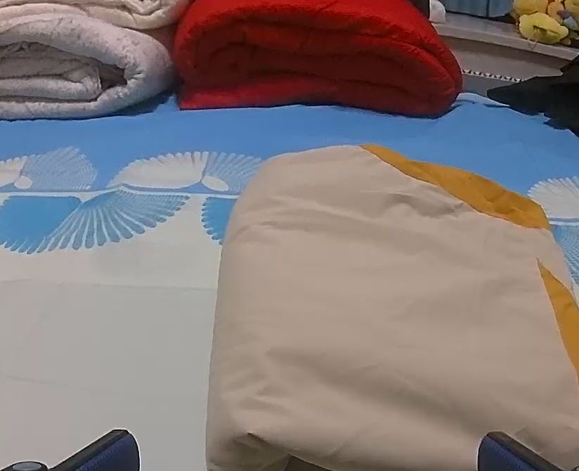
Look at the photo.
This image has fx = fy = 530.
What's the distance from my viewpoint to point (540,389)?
0.30 meters
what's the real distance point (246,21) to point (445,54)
0.39 meters
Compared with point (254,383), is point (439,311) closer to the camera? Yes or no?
no
